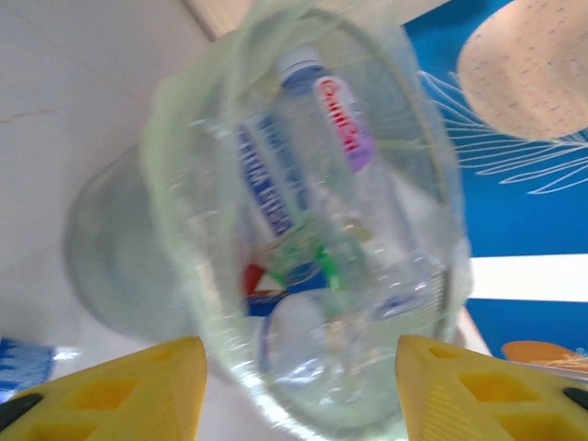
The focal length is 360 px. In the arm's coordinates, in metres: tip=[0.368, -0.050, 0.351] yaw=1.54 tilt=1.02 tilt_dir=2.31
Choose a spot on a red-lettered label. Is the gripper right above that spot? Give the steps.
Red-lettered label: at (344, 116)
Where the gripper would land: (10, 312)
Offset right in the picture: about 0.099 m
Offset up in the picture: about 0.119 m
Picture right, in the arm's axes = (cos(yaw), sin(yaw)) = (cos(1.54), sin(1.54)) = (0.031, 1.000)
Picture up, in the arm's axes = (-sin(yaw), cos(yaw)) = (-1.000, 0.031)
Move = offset right * picture right + offset up * picture up = 0.099 * (0.031, 1.000) + 0.119 * (-1.000, 0.031) = (-0.116, 0.103) m
Goal = tip + move = (0.368, -0.050) + (-0.116, 0.103) = (0.252, 0.053) m
Distance to move = sqrt((-0.116)^2 + 0.103^2) = 0.155 m
Lined up (within 0.02 m)? 0.155 >= 0.02, so no
